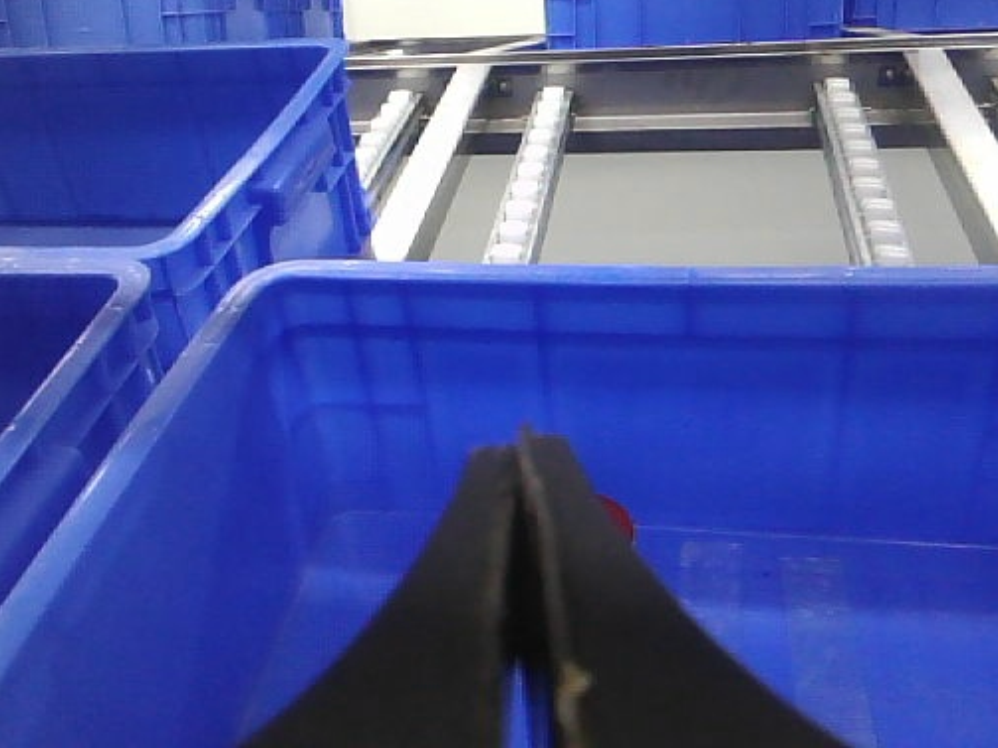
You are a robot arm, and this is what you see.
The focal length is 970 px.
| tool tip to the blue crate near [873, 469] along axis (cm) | 29.8 |
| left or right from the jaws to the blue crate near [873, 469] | right |
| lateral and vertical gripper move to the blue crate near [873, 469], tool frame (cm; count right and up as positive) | (17.5, -19.0) |
